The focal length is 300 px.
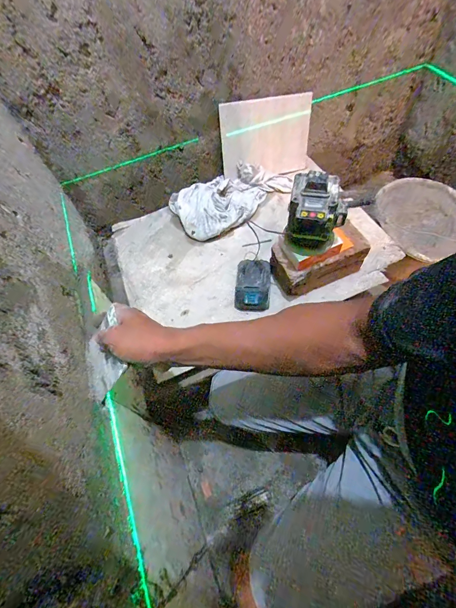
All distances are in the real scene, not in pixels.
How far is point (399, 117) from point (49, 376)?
1.24 metres

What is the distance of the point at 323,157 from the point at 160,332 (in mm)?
935

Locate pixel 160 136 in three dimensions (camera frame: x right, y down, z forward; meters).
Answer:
(-0.158, -0.399, 0.724)

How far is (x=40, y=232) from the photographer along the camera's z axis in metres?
0.49

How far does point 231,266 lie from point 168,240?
7.73 inches

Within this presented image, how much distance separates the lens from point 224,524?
67.2cm

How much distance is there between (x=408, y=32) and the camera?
0.76 m

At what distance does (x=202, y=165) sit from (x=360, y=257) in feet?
1.57

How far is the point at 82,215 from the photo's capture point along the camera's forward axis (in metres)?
0.79

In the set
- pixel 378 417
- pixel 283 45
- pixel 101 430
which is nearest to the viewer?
pixel 101 430

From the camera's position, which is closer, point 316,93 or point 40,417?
point 40,417

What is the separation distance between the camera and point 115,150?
0.71 meters

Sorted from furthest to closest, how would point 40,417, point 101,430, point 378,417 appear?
1. point 378,417
2. point 101,430
3. point 40,417

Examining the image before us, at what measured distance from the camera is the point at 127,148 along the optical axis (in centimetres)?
71.3

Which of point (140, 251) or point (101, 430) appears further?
point (140, 251)

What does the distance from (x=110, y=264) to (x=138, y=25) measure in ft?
1.72

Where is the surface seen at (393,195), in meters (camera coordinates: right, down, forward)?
(0.478, -0.314, 0.844)

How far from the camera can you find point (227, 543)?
64.7 centimetres

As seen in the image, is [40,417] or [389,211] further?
[389,211]

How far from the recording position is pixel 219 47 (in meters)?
0.63

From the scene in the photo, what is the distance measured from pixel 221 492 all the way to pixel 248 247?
59.7cm

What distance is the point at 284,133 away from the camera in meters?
0.79

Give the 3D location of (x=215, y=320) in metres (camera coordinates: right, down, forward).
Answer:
(-0.027, 0.037, 0.656)
